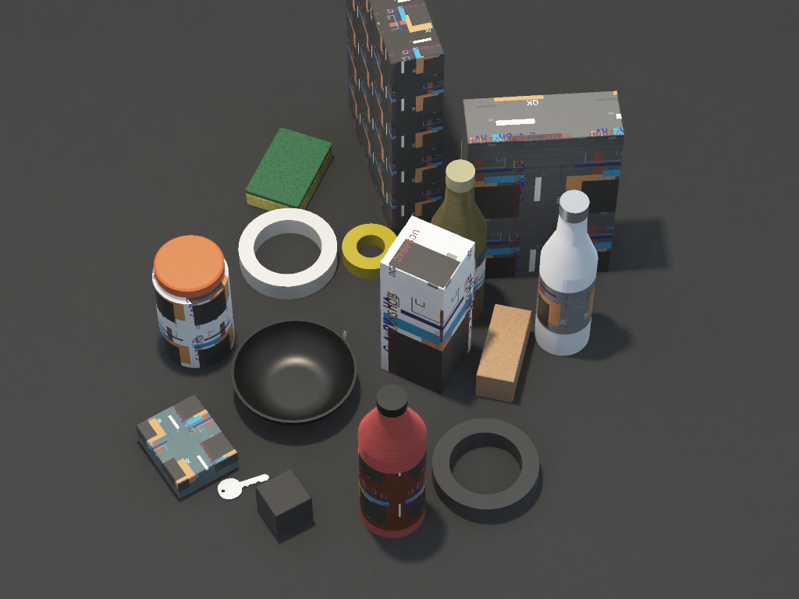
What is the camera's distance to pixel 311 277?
2.56 metres

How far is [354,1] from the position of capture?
252.8cm

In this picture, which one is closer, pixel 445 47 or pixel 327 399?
pixel 327 399

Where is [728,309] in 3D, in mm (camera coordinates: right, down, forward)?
(362, 11, 2569)

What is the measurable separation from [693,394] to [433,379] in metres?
0.28

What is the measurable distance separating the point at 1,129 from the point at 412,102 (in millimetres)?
552

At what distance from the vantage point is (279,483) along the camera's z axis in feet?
7.83

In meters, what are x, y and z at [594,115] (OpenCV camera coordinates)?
(0.202, -0.192, 2.424)

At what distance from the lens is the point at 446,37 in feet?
9.21

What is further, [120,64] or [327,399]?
[120,64]

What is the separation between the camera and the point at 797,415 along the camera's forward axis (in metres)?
2.49

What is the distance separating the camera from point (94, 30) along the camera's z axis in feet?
9.23

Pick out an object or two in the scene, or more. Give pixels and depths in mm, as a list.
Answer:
- jar [193,301]: 2421 mm

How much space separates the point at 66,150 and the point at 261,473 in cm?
50.0

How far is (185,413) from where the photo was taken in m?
2.45

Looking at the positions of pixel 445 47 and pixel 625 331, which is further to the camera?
pixel 445 47

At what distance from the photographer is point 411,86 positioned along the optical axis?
7.952 feet

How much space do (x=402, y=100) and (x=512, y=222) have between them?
0.19 m
